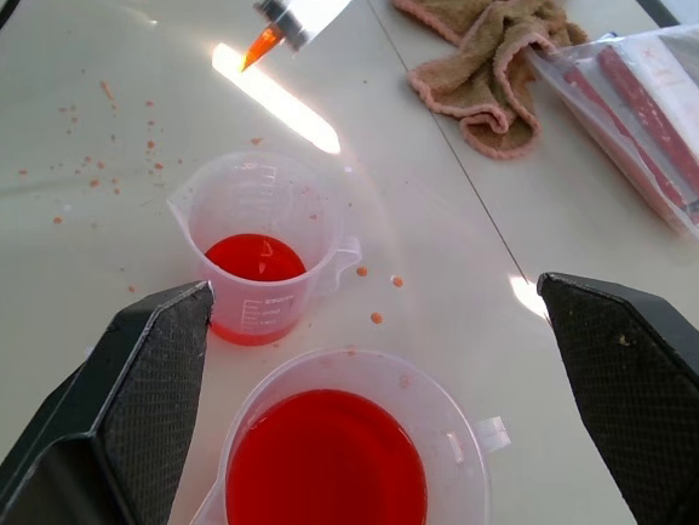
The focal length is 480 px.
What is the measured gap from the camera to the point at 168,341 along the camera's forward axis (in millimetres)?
75

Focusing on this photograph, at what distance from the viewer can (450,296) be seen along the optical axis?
0.34 meters

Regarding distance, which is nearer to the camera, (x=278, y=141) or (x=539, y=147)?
(x=278, y=141)

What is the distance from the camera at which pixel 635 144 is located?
1.382ft

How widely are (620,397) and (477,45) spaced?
18.25 inches

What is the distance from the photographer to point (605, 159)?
467mm

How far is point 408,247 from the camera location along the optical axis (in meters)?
0.35

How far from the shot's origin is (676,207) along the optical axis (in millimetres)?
406

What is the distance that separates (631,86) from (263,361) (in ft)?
1.28

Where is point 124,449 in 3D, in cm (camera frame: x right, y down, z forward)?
(-2.9, 2.4, 6.0)

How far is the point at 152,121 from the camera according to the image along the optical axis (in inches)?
13.62

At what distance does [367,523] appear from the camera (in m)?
0.22

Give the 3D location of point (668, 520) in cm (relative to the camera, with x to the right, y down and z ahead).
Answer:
(4.4, 3.5, 6.6)

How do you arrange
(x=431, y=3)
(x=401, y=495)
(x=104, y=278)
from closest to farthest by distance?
(x=401, y=495) → (x=104, y=278) → (x=431, y=3)

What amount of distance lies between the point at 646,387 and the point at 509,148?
0.40 metres

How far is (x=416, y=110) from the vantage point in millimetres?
434

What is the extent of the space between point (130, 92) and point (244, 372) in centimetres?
23.3

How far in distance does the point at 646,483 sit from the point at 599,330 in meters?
0.02

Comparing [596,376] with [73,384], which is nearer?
[73,384]

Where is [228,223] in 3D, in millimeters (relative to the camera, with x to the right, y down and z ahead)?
(-68, -22, 264)

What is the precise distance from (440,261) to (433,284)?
0.02 meters

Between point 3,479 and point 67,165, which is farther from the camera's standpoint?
point 67,165

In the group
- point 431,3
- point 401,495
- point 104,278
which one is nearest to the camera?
point 401,495
